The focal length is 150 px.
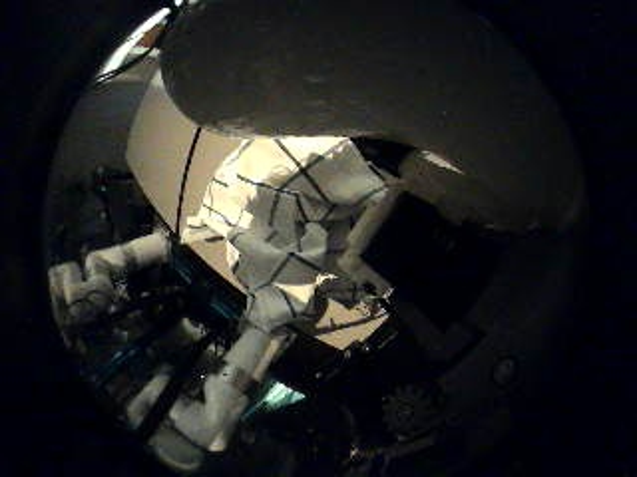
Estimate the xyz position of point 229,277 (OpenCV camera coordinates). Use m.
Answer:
(-0.164, 0.080, 0.255)

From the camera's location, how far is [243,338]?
29.0 cm

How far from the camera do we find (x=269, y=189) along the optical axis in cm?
13.5

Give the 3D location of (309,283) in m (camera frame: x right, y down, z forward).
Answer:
(-0.007, 0.048, 0.148)

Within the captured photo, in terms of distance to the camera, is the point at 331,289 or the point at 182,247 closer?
the point at 331,289

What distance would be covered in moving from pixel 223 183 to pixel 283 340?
14.14 inches

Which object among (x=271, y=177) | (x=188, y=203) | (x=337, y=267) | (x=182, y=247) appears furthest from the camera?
(x=182, y=247)

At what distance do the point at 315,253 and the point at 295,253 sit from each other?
1.8 cm

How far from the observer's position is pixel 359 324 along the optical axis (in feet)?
0.71

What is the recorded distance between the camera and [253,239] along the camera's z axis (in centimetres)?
14.4

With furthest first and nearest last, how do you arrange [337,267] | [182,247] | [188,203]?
[182,247]
[188,203]
[337,267]

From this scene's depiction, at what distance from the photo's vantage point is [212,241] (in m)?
0.25

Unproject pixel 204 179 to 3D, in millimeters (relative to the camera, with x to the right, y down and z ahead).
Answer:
(-201, -99, 220)

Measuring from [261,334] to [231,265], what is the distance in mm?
230

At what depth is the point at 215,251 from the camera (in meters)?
0.25

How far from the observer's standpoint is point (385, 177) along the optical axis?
0.13 m

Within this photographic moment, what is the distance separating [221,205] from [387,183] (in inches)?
8.20

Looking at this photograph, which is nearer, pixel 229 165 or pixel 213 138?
pixel 229 165

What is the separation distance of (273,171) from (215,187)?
0.10 meters

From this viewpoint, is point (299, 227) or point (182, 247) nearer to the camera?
point (299, 227)

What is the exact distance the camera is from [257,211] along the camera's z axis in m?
0.14

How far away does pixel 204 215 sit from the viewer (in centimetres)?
20.7

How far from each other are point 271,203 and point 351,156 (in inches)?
3.48
